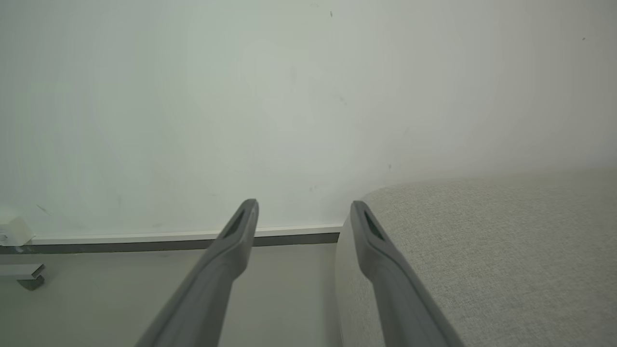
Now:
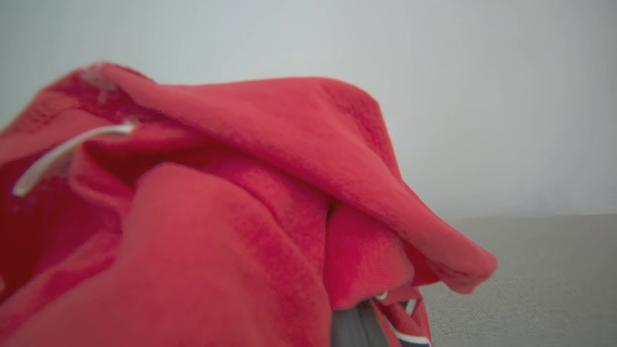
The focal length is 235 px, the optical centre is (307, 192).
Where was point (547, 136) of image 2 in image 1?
out of view
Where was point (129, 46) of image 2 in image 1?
out of view
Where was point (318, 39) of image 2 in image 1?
out of view
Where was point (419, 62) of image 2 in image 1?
out of view
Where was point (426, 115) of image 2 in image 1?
[498, 62]
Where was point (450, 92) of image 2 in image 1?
[530, 32]
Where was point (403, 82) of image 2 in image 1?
[472, 19]
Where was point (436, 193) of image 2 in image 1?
[501, 160]
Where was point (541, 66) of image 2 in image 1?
out of view
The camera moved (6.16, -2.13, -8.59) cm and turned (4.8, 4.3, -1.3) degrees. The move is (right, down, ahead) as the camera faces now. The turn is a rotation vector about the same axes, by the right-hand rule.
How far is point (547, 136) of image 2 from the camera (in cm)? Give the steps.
In image 1: out of view, so can't triangulate
Depth by eye ≈ 66.3 cm
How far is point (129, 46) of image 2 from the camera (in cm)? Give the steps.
In image 1: out of view, so can't triangulate
Depth by eye ≈ 52.0 cm
